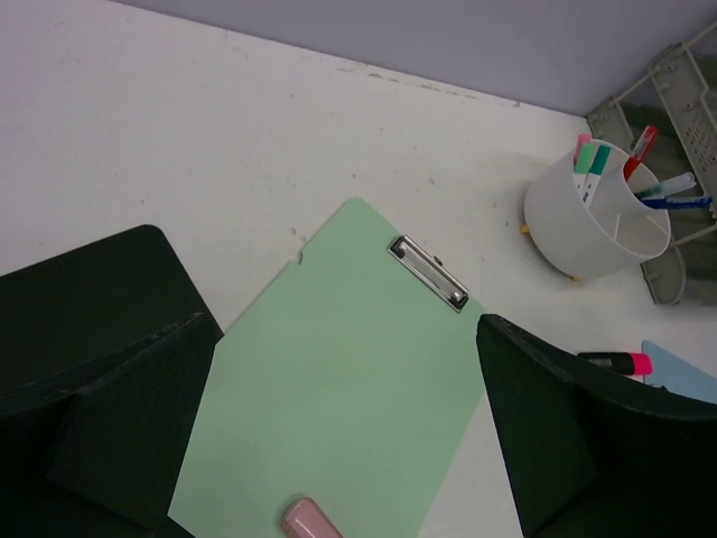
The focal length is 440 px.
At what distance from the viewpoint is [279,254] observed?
0.387 meters

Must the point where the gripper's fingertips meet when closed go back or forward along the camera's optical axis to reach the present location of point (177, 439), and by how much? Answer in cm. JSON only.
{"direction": "back", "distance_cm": 2.9}

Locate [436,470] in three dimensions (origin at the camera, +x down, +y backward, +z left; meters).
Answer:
(0.166, -0.371, -0.064)

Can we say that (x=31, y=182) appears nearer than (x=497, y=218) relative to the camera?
Yes

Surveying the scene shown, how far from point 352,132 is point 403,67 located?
0.139m

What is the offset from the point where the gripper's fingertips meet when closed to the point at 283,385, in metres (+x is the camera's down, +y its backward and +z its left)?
(0.071, -0.196, 0.055)

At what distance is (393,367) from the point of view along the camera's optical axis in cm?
39.1

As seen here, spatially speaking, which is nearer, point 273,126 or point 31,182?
point 31,182

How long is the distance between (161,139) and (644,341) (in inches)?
23.47

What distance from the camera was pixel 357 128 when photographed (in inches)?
19.03

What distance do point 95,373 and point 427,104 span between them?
530 mm

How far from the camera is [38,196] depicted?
0.323 m

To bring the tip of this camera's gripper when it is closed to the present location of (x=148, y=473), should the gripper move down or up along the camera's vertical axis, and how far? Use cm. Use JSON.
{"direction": "down", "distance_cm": 3.1}

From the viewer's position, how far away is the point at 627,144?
637mm

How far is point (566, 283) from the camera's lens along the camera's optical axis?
529mm

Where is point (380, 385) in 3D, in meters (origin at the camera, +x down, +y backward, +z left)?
(0.095, -0.379, -0.016)

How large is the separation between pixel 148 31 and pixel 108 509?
1.510ft

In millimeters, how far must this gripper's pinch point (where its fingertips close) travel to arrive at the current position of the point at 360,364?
237

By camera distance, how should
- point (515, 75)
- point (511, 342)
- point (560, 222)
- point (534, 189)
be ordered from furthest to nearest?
1. point (515, 75)
2. point (534, 189)
3. point (560, 222)
4. point (511, 342)

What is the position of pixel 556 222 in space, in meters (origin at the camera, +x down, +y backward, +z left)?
(-0.057, -0.473, -0.211)

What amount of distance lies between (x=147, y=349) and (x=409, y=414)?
1.006ft

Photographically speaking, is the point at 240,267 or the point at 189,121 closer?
the point at 240,267

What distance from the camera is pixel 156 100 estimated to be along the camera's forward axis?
1.292ft

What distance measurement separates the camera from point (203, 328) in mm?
141

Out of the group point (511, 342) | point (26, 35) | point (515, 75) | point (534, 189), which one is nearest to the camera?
point (511, 342)

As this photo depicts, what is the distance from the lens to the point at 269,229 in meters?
0.392

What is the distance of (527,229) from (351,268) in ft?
0.785
